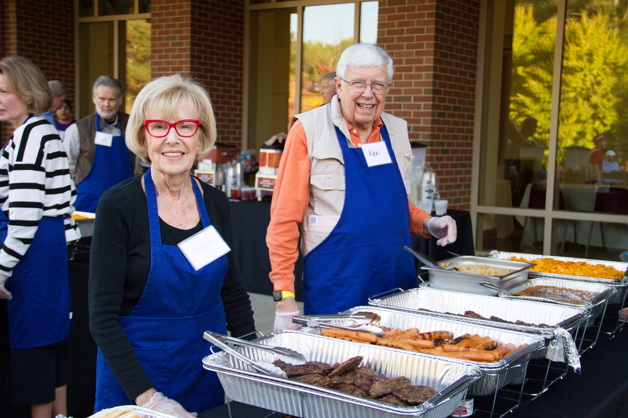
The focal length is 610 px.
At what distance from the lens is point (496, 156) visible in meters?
6.24

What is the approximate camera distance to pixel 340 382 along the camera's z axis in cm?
139

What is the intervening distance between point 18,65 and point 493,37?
4.85m

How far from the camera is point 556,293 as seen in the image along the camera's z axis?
2365 millimetres

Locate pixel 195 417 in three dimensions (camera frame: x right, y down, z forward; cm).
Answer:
(-27, 48, 140)

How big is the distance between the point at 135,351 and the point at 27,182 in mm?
1157

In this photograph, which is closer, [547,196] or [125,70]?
[547,196]

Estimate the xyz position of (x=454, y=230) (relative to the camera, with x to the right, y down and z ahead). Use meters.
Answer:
(0.56, 0.08, 2.40)

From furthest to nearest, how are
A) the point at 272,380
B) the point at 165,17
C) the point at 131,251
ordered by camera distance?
the point at 165,17
the point at 131,251
the point at 272,380

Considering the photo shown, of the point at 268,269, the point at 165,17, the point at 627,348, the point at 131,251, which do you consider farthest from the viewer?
the point at 165,17

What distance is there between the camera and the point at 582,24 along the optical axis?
565cm

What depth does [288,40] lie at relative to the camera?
729 cm

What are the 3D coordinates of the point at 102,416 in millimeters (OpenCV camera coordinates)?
(-450, 441, 1285)

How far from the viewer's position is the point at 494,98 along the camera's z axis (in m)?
6.19

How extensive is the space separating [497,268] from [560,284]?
0.85 ft

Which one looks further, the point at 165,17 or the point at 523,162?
the point at 165,17

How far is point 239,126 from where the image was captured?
7.73 meters

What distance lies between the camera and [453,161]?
19.7 ft

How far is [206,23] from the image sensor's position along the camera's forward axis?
715cm

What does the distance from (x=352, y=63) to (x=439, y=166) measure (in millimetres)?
3660

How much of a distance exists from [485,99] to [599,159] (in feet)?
4.13

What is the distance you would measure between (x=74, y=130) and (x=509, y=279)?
146 inches

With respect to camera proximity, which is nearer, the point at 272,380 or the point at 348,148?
the point at 272,380
